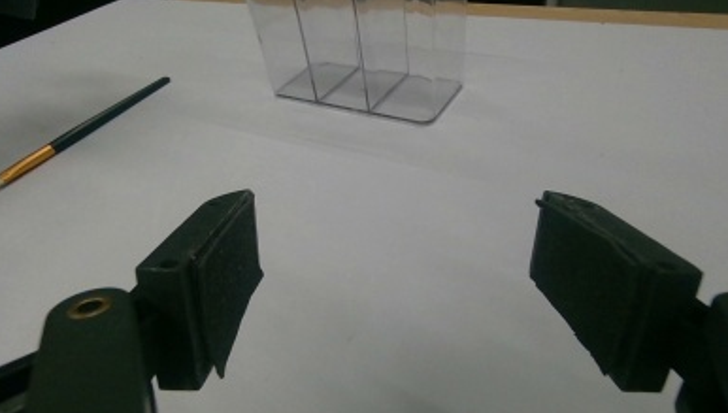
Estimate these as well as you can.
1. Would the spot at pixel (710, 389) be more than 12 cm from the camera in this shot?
nope
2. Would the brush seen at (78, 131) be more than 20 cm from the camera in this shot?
yep
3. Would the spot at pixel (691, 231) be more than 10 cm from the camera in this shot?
yep
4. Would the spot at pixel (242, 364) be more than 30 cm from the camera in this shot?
nope
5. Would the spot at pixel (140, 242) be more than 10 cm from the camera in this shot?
yep
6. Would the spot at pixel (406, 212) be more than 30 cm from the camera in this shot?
nope
